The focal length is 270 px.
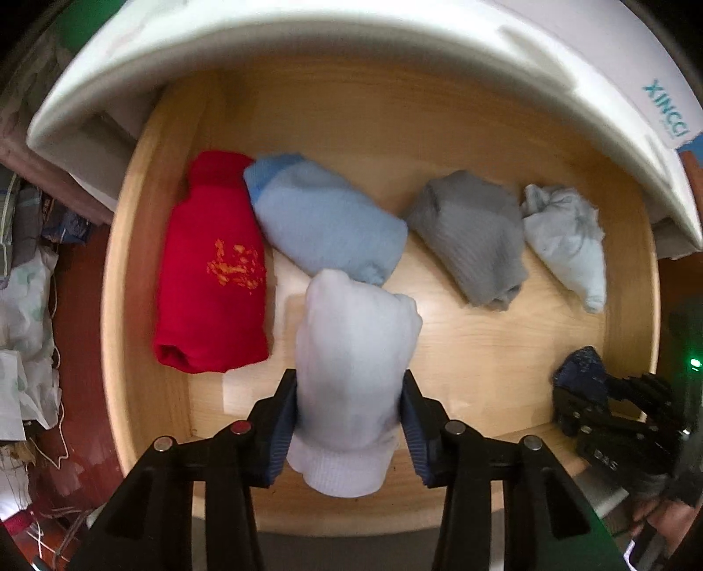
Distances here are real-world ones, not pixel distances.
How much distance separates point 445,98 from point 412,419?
0.826 ft

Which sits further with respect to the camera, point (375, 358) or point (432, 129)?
point (432, 129)

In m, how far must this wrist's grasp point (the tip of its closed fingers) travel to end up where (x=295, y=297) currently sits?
0.077

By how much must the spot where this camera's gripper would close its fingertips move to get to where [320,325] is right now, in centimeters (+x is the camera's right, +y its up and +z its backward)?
(-1.0, 2.6, 2.7)

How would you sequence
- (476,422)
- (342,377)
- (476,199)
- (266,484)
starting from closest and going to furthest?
(266,484) → (342,377) → (476,199) → (476,422)

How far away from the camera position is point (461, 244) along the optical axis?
0.572ft

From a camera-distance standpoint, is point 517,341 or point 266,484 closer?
point 266,484

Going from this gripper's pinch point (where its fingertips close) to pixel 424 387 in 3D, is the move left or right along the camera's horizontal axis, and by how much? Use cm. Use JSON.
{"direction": "right", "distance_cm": 5.9}

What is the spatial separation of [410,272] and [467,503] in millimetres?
165

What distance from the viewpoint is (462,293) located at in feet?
0.649

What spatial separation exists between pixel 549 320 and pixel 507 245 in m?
0.109

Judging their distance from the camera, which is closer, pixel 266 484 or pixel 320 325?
pixel 266 484

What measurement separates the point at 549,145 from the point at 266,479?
360 millimetres

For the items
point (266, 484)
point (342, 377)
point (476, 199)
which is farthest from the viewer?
point (476, 199)

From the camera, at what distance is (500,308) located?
7.76 inches

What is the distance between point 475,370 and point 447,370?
2.6 cm

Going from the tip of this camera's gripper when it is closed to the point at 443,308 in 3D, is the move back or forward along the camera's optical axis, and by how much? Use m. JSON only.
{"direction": "forward", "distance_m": 0.065}

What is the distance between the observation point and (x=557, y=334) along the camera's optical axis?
20.7 cm

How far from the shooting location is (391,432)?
0.110 m

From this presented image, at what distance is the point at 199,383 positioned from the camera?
0.181 meters

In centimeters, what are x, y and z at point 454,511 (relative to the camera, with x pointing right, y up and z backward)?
(2.4, -4.8, -4.4)

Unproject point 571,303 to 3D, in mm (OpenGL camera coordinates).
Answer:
(234, -2, -211)

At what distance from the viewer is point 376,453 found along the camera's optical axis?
0.350 ft

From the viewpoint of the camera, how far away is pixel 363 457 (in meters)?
0.104

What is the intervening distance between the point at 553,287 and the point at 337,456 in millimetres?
246

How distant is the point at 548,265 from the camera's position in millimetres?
201

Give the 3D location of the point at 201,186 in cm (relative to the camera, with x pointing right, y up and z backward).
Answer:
(-10.0, 7.9, -15.3)
